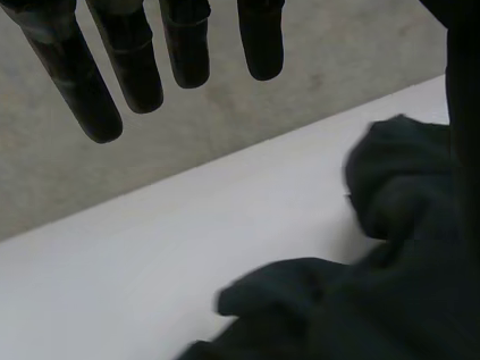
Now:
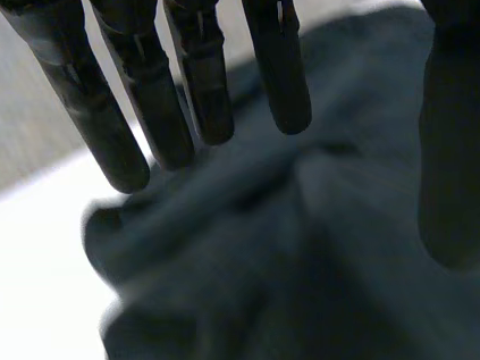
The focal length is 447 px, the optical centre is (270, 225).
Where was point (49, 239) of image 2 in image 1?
[33, 298]
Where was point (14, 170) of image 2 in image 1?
[16, 220]
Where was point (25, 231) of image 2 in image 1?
[13, 285]
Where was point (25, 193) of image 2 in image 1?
[22, 244]
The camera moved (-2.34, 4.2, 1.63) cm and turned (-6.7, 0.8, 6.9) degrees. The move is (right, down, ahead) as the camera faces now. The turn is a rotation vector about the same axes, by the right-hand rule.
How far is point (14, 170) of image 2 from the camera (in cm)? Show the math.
Same point in image 1: (16, 220)
Lens distortion: small
Without the rotation = (16, 220) rotated by (6.7, -0.8, -6.9) degrees = (5, 199)
Disparity in y = 199 - 170 = 29 px
Pixels from centre = 199 - 225 = -26 px
Depth = (focal length · move down - pixels from centre · move ahead) / disparity = (447 · 4.2 - (-26) · 1.63) / 29 = (1877.4 - (-42.38)) / 29 = 1919.78 / 29 = 66.2 cm
